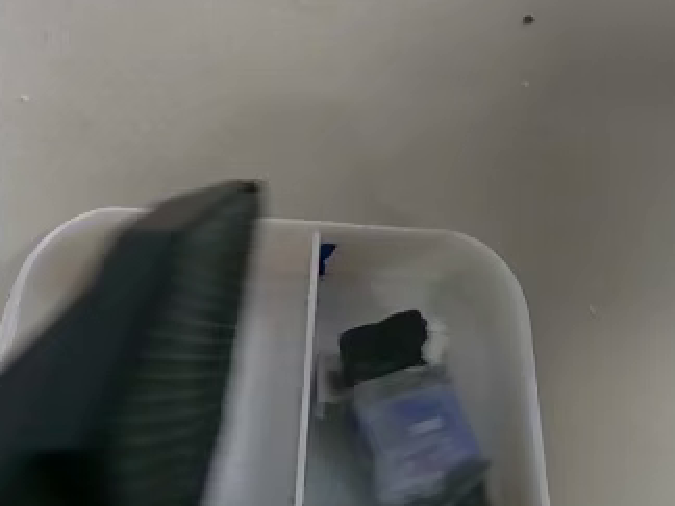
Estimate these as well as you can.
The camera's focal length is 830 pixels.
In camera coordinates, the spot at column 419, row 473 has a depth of 12.5 cm.
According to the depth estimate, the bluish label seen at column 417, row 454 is 12.6 cm from the camera.
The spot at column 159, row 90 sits 17.1 cm from the camera.
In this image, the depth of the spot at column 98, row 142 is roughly 16.3 cm.
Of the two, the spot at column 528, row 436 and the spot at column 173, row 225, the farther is the spot at column 528, row 436.
